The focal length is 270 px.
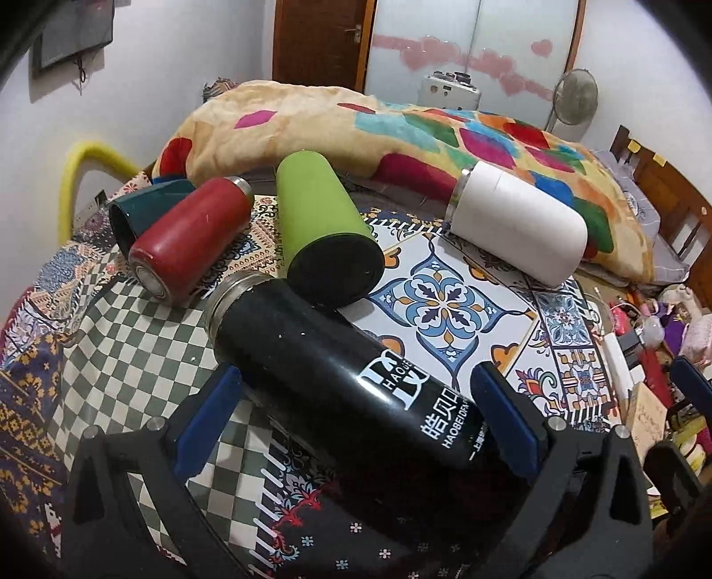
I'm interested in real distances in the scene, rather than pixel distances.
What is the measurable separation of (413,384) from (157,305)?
205 millimetres

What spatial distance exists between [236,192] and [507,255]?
25.6cm

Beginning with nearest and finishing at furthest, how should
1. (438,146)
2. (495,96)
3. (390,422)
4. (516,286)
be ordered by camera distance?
(390,422) → (516,286) → (438,146) → (495,96)

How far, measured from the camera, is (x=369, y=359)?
104 millimetres

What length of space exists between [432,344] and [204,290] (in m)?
0.18

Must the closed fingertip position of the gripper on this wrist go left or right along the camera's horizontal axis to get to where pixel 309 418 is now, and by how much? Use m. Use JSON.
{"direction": "left", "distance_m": 0.018}

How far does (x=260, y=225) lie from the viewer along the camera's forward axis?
0.26 m

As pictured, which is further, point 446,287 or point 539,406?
point 446,287

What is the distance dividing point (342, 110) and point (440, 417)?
23.42 inches

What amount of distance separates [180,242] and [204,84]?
6.358 ft

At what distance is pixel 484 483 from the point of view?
78mm

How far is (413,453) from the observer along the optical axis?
8.4 centimetres

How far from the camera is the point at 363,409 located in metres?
0.09

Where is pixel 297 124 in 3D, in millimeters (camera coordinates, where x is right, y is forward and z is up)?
(-112, 444, 306)

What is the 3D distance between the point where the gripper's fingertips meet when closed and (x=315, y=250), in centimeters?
6.6

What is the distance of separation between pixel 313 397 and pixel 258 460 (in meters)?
0.07

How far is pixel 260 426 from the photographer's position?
0.14 metres

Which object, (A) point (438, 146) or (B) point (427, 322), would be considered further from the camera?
(A) point (438, 146)

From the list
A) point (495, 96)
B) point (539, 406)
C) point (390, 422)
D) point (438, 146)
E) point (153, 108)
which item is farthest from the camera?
point (495, 96)

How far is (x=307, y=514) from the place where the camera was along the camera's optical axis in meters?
0.10

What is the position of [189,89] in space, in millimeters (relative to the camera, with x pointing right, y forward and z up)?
(-1042, 1124, 1230)

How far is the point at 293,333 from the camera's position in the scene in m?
0.11

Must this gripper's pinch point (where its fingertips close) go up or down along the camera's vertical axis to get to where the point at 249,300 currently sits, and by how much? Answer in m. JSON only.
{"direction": "up", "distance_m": 0.028}

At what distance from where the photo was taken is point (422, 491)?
0.08 metres

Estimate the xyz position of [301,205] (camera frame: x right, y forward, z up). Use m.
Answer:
(-0.039, 0.183, 0.056)

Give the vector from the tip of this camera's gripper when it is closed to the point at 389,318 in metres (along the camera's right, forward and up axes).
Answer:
(0.024, 0.068, 0.012)

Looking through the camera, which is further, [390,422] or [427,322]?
[427,322]
